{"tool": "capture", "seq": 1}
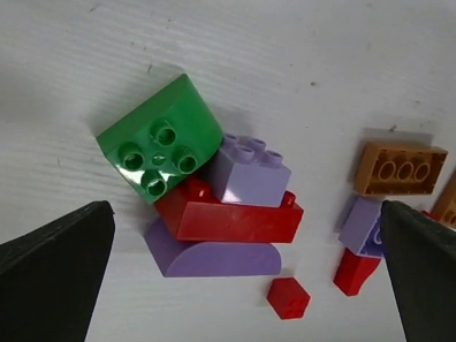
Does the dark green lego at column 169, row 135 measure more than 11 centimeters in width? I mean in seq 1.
Nope.
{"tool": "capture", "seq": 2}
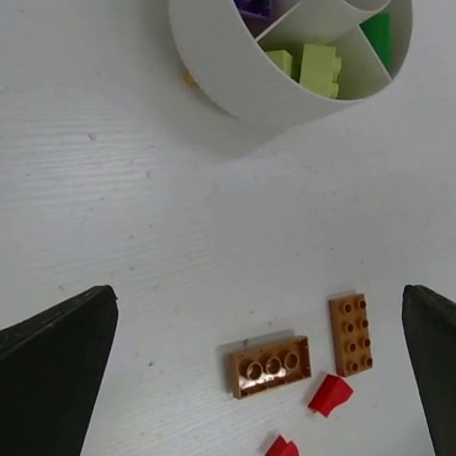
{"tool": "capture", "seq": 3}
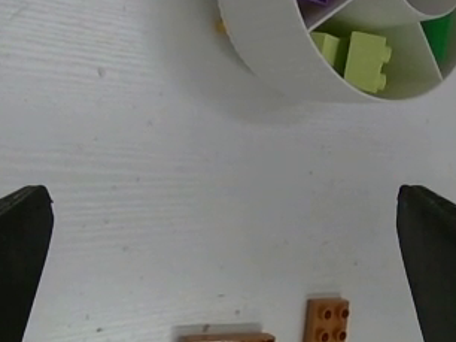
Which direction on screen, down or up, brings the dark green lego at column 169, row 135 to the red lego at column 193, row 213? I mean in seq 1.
Down.
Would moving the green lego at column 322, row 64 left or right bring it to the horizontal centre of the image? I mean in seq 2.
Left.
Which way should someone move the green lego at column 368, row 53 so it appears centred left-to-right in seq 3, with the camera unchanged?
Left.
